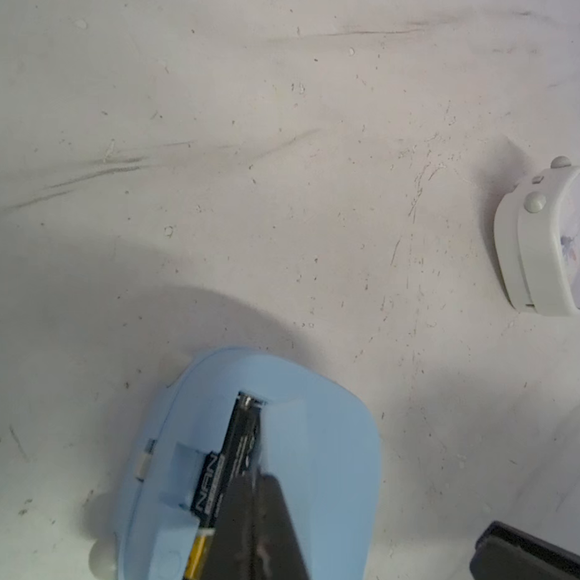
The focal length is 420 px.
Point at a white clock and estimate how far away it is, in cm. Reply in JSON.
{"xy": [548, 223], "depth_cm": 27.2}
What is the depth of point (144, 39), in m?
0.180
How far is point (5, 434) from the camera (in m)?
0.135
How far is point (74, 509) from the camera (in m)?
0.143
